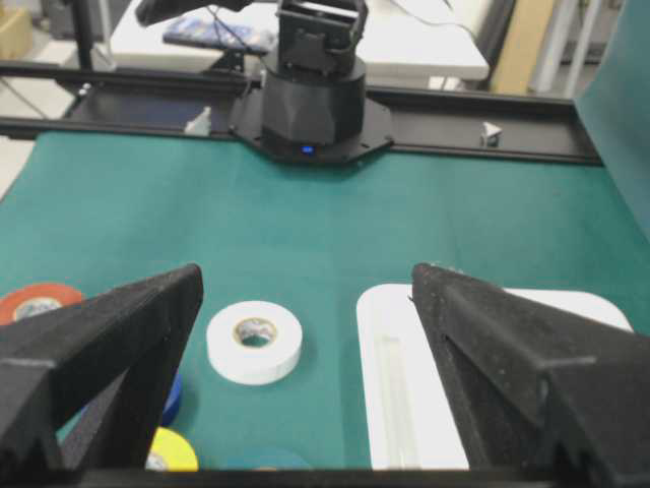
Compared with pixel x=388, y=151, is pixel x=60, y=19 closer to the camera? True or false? false
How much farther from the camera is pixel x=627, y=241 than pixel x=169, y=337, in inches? 21.9
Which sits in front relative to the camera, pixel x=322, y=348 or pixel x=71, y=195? pixel x=322, y=348
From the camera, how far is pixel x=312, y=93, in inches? 28.5
